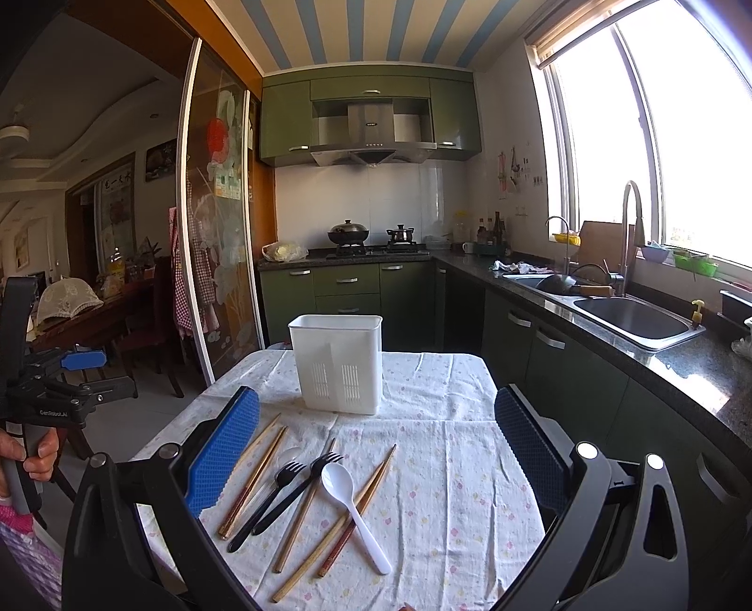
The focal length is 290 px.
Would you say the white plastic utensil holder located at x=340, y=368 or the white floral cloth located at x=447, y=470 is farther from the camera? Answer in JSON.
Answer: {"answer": "white plastic utensil holder"}
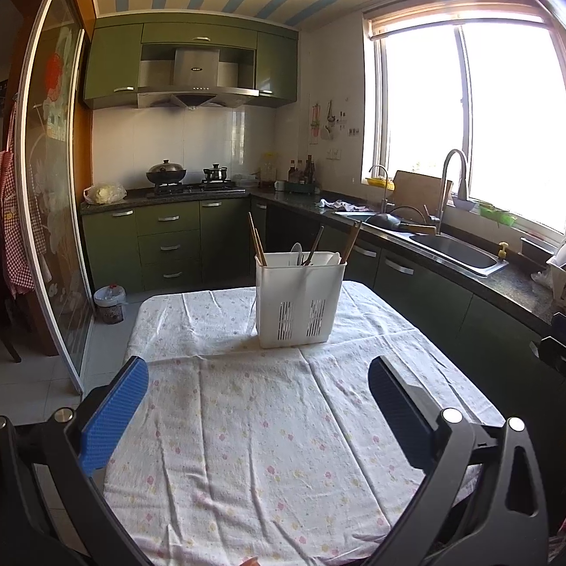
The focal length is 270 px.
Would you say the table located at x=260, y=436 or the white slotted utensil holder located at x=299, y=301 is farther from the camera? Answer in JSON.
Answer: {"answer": "white slotted utensil holder"}
